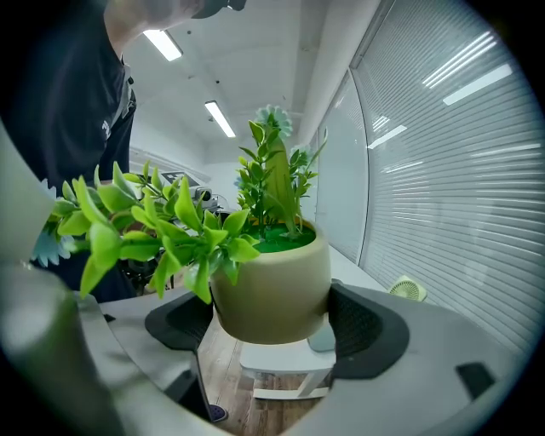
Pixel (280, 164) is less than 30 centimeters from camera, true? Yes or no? Yes
